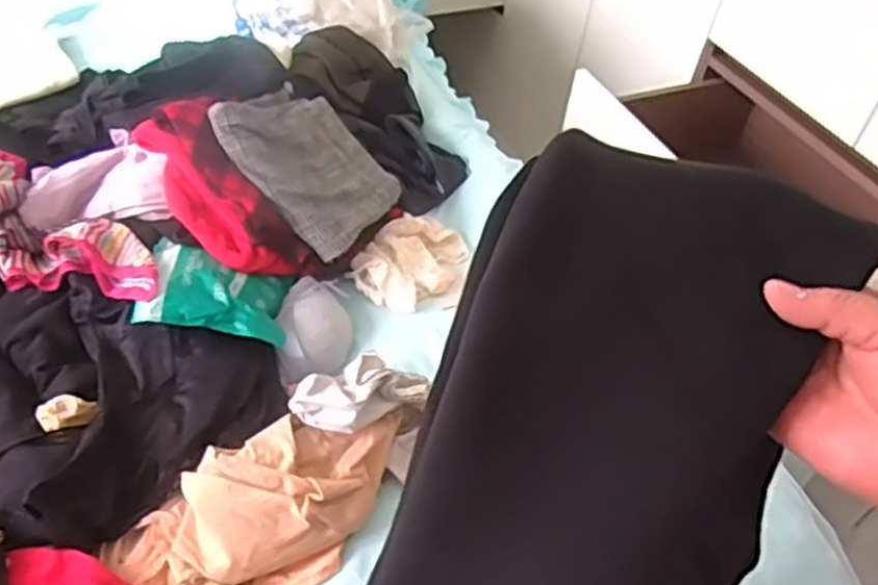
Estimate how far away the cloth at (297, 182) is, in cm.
112.1
